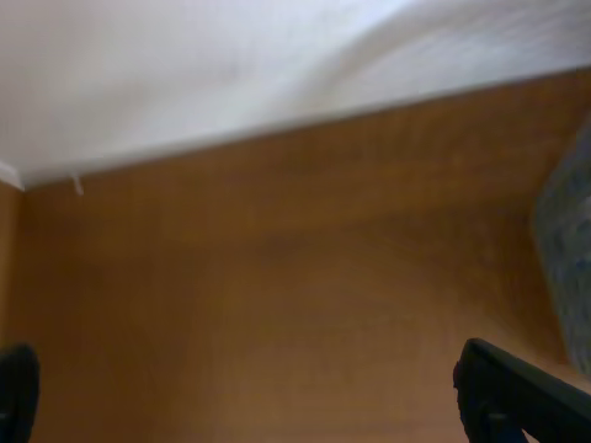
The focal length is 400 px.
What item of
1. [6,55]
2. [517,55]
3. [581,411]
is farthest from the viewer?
[517,55]

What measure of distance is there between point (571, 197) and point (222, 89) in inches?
15.73

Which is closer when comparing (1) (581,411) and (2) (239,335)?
(1) (581,411)

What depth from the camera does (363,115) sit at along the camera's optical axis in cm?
54.3

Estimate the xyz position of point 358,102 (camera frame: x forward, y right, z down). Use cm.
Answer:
(53.9, 8.3, -15.8)

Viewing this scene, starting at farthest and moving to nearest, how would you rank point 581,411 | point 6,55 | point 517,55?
point 517,55
point 6,55
point 581,411

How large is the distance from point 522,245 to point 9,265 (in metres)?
0.687

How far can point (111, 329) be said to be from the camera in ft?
1.660

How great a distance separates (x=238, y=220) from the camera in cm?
52.5

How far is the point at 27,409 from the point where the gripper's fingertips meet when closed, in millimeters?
53

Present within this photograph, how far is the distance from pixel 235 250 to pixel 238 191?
0.082 meters

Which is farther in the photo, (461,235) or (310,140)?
(310,140)

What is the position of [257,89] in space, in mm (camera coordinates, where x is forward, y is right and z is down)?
(498, -48, -165)

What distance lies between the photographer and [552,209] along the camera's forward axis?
44.2cm

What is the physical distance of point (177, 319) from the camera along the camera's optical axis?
497mm

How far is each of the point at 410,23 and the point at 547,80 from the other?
216mm

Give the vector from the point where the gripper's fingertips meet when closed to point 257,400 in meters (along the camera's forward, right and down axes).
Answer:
(0.360, -0.035, 0.172)

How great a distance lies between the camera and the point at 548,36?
0.463 m

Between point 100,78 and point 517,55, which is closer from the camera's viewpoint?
point 100,78

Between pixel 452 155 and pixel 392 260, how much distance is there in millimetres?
152

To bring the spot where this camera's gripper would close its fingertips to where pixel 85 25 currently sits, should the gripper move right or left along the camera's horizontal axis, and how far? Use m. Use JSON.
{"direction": "left", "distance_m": 0.200}

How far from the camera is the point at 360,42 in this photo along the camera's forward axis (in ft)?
1.446

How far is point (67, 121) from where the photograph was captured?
0.514 metres

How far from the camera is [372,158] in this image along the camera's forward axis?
52.3 cm

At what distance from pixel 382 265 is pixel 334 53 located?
24.9 centimetres

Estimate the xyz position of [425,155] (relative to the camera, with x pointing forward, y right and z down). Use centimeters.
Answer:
(51.4, 16.1, -8.2)

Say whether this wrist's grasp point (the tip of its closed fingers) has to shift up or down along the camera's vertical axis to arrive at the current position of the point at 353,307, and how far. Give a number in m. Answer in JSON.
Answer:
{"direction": "down", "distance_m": 0.065}
